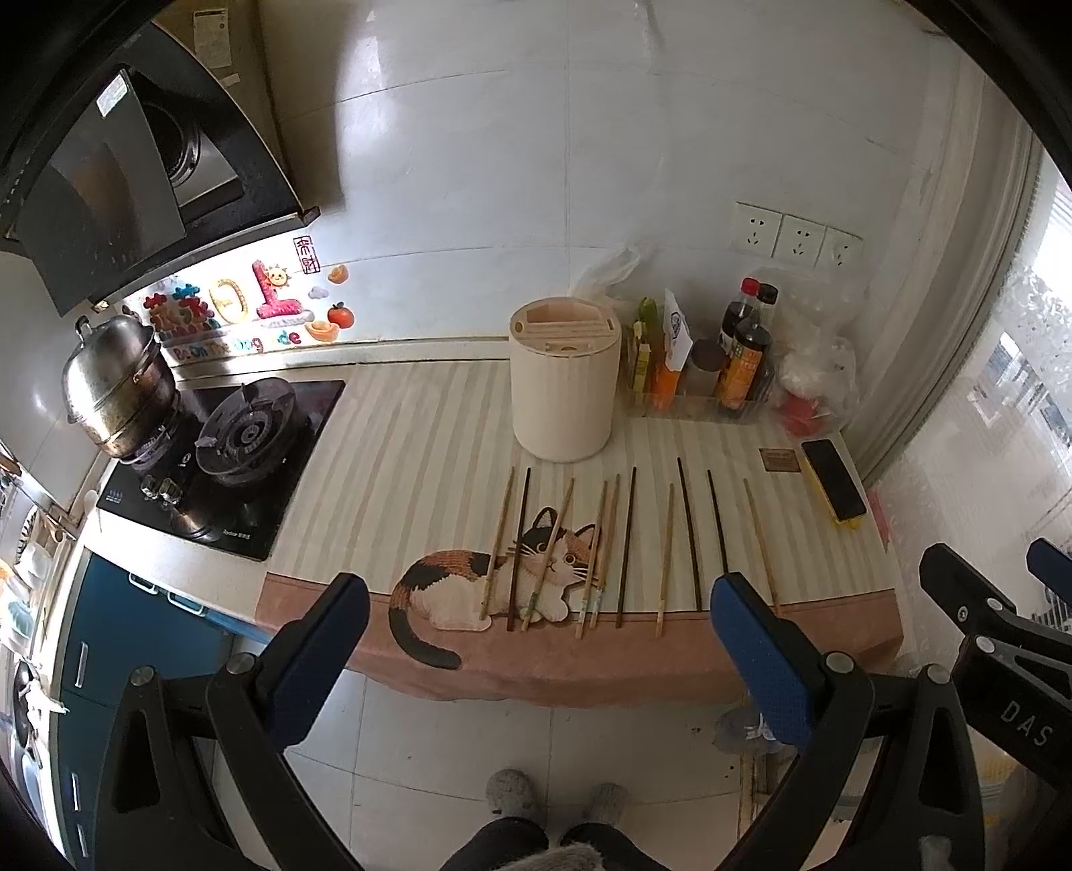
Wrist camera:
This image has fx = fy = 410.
Question: Give the true size of the large white container along its longest axis. Reply in plain English.
Answer: My estimate is 0.237 metres.

Question: Would you mind estimating how wide the large white container is? Reply in plain English.
Answer: I'd put it at 0.137 metres.

Question: How much is the distance from the dark stove at pixel (218, 473) to the brown card at pixel (776, 457)? Reply in plain English.
Answer: 0.959 metres or so.

Question: Which is the more faraway one, the brown card or the large white container? Reply in plain English.
Answer: The brown card is further away.

